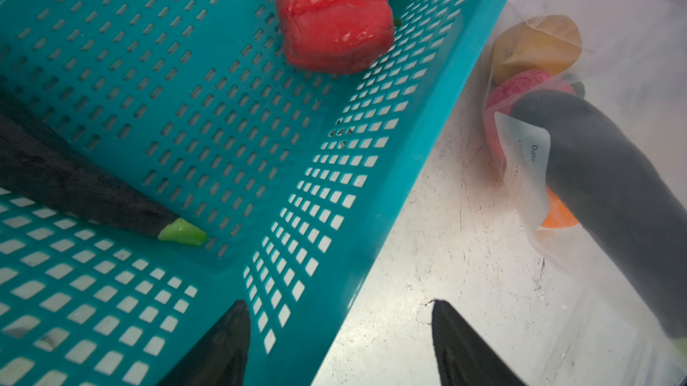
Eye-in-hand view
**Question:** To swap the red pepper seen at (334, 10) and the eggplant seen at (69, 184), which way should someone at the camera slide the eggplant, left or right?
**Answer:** right

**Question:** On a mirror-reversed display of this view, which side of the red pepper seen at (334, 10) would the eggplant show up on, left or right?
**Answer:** right

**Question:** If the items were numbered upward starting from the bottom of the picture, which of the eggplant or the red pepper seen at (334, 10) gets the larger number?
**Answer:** the red pepper

